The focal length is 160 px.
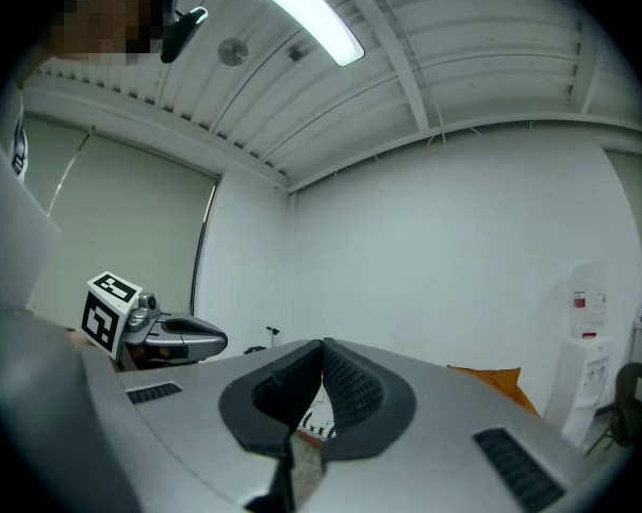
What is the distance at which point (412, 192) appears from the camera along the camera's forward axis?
1.535m

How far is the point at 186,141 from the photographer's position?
1360mm

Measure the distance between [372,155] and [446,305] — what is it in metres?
1.861

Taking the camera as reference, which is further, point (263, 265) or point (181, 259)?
point (263, 265)

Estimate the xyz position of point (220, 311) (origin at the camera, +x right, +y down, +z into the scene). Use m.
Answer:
(-1.204, 0.661, 1.696)

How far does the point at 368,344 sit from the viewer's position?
4.903 feet

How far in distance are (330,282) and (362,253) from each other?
52.4 cm

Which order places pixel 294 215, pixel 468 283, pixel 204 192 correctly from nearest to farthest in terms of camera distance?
pixel 468 283
pixel 204 192
pixel 294 215

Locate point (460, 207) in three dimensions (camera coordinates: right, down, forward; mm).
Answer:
(1321, -470, 1211)

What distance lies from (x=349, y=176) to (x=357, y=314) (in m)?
1.811

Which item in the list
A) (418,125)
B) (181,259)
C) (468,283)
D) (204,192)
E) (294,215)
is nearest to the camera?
(468,283)

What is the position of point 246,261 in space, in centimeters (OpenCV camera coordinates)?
(-99.9, 6.4, 203.9)

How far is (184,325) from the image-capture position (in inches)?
7.64

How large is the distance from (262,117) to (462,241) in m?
2.478

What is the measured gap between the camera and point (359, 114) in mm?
1443

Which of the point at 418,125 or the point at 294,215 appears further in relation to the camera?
the point at 294,215

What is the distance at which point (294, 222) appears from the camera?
2.587 meters

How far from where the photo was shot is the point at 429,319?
121.5cm

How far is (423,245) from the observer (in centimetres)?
138.8

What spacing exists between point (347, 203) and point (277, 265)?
136.3 cm

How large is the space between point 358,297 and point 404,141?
1.859 metres

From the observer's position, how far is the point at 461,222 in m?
1.189

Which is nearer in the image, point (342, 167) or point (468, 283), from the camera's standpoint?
point (468, 283)
